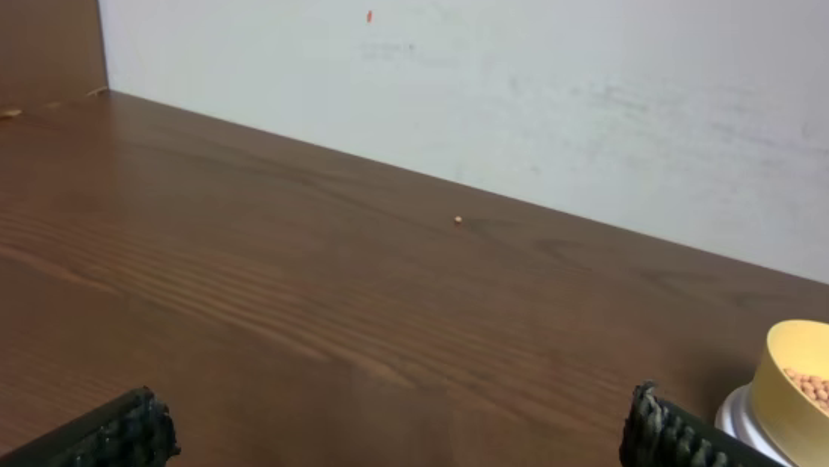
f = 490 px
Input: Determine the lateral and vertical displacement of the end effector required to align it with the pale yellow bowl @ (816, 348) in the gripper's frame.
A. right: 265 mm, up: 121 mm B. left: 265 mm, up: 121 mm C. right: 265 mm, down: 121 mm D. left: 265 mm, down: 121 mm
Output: C.
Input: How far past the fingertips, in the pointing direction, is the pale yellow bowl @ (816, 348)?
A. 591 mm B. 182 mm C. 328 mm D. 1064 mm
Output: B.
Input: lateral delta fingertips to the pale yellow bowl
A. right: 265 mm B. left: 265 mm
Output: A.
